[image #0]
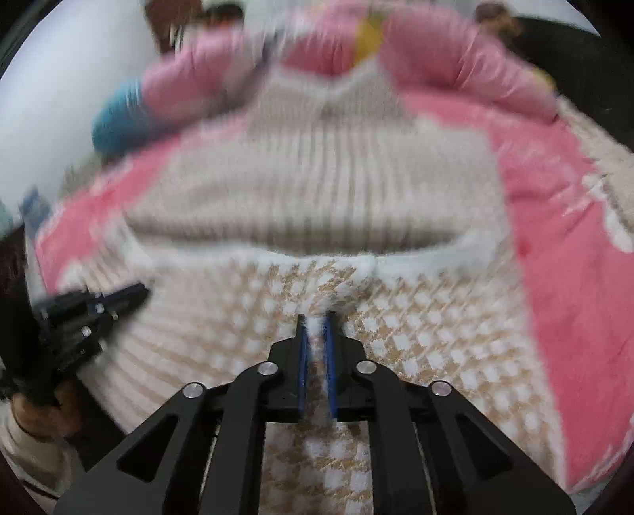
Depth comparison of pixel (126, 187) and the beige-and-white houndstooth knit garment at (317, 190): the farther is pixel (126, 187).
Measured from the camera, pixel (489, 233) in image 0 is 132mm away.
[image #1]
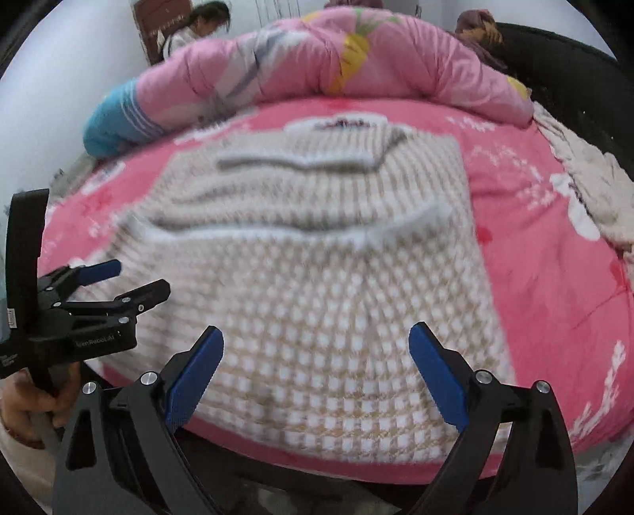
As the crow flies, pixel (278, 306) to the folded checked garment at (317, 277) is 35mm.
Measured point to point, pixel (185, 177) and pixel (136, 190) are 213mm apart.
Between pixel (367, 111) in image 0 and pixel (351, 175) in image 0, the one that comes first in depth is pixel (351, 175) in image 0.
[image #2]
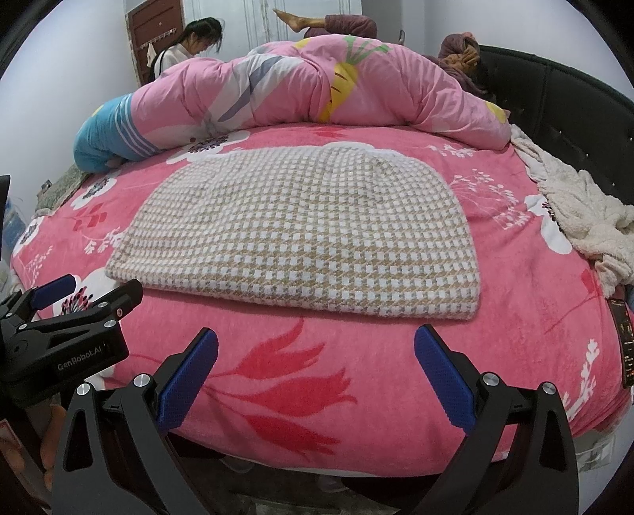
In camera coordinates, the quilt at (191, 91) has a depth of 475mm.
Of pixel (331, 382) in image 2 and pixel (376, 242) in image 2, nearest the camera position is pixel (331, 382) in image 2.
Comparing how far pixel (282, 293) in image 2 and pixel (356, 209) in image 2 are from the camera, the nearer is pixel (282, 293) in image 2.
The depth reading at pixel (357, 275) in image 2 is 218mm.
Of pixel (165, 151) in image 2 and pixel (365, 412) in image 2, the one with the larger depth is pixel (165, 151) in image 2.
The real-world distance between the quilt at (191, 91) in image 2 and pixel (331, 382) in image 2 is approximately 718mm.
